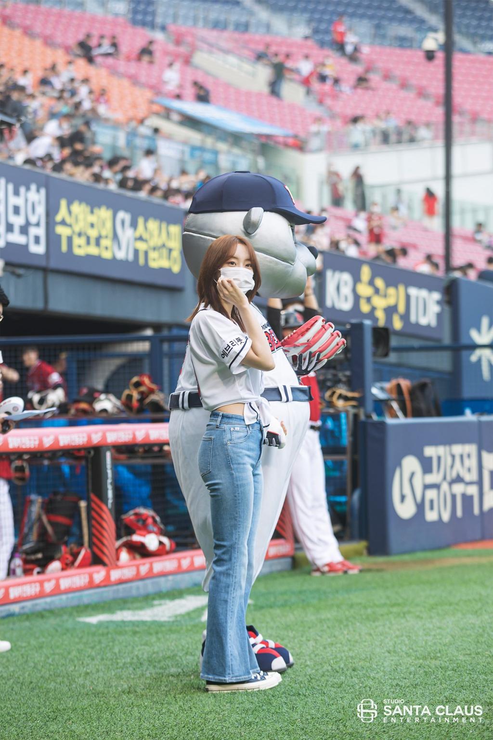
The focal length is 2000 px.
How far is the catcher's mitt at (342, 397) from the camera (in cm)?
1437.5
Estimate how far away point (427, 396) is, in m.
18.187
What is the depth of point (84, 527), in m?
12.129
